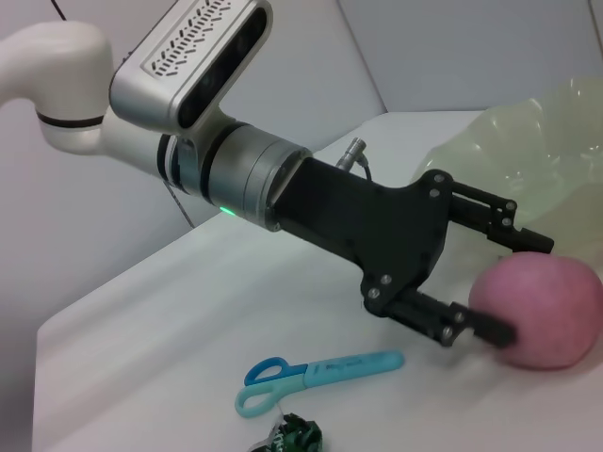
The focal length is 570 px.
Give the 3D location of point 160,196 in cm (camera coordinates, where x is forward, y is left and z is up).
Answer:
(82.6, 21.3, 4.5)

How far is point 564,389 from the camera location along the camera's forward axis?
28.5 cm

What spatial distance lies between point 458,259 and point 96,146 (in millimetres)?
270

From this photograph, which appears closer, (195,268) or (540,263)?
(540,263)

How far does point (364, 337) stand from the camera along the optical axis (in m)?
0.400

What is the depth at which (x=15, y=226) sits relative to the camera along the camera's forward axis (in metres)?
0.751

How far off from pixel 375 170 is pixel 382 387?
385 millimetres

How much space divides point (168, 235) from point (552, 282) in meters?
0.651

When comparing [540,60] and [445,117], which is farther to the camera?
[445,117]

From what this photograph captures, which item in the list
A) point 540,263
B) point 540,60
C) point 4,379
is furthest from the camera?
point 4,379

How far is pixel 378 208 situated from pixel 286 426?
0.424 feet

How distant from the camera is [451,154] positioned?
48.7 centimetres

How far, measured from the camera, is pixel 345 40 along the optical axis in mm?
860

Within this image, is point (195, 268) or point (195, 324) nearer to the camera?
point (195, 324)

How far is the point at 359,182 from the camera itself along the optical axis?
0.318m

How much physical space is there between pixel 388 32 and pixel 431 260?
56.6 centimetres

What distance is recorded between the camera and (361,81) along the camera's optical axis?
0.883m

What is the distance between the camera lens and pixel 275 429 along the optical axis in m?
0.321

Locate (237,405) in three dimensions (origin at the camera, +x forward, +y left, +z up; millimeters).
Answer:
(390, 48, -121)

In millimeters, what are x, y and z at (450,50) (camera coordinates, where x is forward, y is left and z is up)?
(692, -172, 214)

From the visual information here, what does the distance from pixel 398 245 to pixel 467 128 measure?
247 mm

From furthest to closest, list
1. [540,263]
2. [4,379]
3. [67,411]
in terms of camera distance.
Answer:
[4,379], [67,411], [540,263]

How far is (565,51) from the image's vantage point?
0.556 metres
